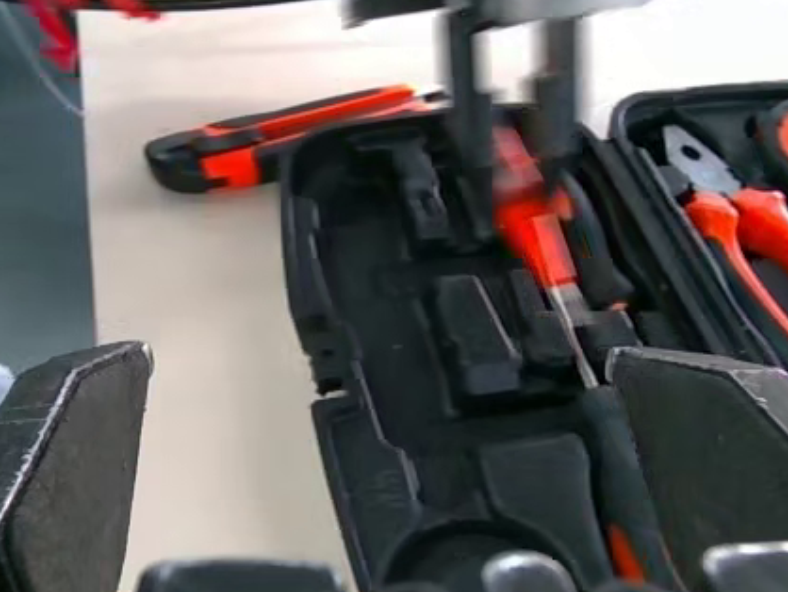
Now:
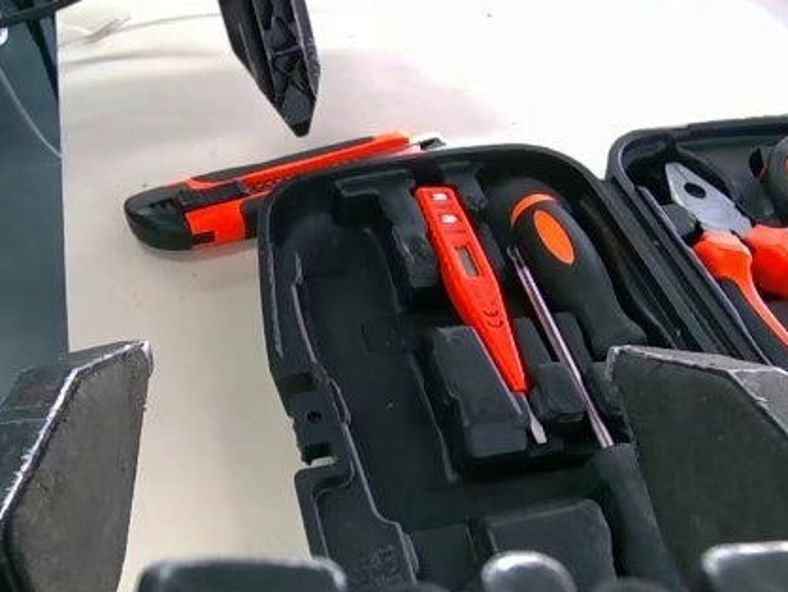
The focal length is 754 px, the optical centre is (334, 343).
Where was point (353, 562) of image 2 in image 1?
[361, 481]
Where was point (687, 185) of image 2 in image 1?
[683, 148]
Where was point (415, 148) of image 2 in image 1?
[420, 101]
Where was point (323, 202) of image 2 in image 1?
[339, 156]
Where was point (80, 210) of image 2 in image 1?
[107, 154]
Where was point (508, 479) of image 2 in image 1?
[501, 415]
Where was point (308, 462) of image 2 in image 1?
[322, 394]
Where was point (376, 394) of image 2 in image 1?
[384, 335]
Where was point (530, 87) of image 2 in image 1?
hidden
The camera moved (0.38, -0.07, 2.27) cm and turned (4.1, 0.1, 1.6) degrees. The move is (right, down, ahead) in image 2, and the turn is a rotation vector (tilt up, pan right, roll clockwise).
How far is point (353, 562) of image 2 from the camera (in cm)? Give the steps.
Match in image 1: (361, 481)
Lens distortion: small
Corrected for the turn = (361, 481) rotated by (-4.1, -0.1, -1.6) degrees = (365, 537)
Shift in y = 537 - 562 = -25 px
Pixels from centre = 537 - 343 = 194 px
Depth = (focal length * move down - pixels from centre * move ahead) / shift = (754 * (-0.07) - 194 * 2.27) / (-25) = (-52.78 - 440.38) / (-25) = -493.16 / (-25) = 19.7 cm
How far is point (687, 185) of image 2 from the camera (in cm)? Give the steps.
Match in image 1: (683, 148)
Lens distortion: small
Corrected for the turn = (683, 148) rotated by (-4.1, -0.1, -1.6) degrees = (671, 195)
Shift in x = 671 - 687 = -16 px
Pixels from centre = 671 - 334 = 337 px
Depth = (focal length * move right - pixels from centre * move ahead) / shift = (754 * 0.38 - 337 * 2.27) / (-16) = (286.52 - 764.99) / (-16) = -478.47 / (-16) = 29.9 cm
